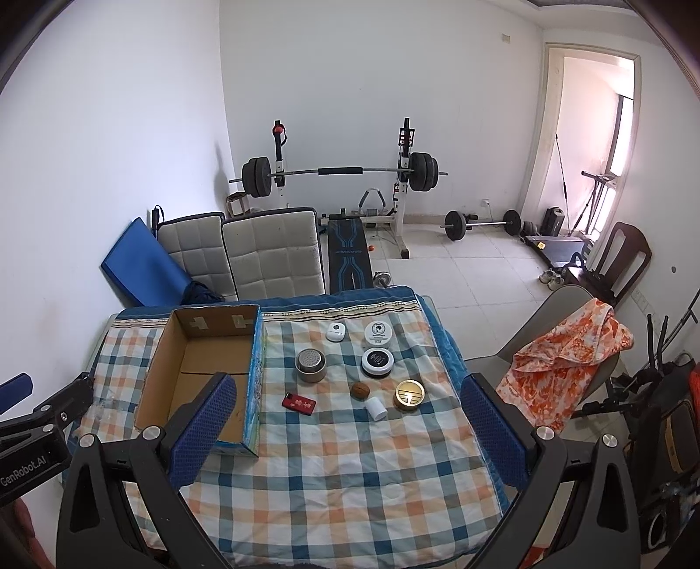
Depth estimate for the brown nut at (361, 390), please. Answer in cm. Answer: Maybe 55cm.
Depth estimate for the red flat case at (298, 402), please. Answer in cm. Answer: Maybe 55cm.
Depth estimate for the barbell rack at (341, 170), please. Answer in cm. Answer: Maybe 188cm.
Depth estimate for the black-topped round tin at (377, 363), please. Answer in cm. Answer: Maybe 60cm.
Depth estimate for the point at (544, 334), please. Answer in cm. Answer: Maybe 78cm.
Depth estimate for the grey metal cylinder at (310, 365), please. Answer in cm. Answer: Maybe 57cm.
